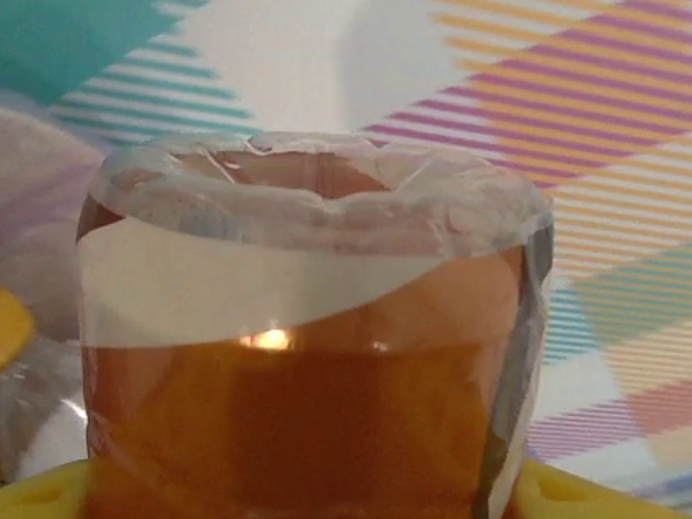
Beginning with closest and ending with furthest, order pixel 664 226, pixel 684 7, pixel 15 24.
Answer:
pixel 15 24 → pixel 684 7 → pixel 664 226

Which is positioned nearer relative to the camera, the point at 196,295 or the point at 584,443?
the point at 196,295

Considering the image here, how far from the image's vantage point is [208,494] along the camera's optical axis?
0.066 metres

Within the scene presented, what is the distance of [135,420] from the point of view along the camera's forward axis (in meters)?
0.069

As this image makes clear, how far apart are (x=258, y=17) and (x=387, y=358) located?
217 mm

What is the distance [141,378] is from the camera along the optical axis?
0.067 m

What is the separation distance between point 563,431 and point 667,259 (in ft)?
0.753

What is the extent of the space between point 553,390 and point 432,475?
47.5 centimetres

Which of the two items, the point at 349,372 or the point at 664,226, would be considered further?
the point at 664,226

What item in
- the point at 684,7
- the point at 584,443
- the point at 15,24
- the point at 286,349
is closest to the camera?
the point at 286,349

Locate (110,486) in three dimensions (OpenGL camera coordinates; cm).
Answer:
(-2.7, -2.6, -7.3)

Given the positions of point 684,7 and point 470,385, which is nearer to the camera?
point 470,385

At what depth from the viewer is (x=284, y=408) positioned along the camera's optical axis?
63 millimetres

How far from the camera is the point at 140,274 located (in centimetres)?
6.7

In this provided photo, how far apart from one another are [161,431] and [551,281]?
1.194 feet

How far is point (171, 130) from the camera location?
0.287 metres

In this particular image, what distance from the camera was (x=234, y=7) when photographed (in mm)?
245

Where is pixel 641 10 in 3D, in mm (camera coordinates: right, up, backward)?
(117, 99, -267)

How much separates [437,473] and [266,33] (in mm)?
222

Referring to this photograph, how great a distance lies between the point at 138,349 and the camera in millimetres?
67

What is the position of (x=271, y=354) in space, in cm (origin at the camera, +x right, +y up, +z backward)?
(-0.7, -0.9, -6.3)

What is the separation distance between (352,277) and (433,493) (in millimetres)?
25

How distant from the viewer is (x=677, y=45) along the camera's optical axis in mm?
282
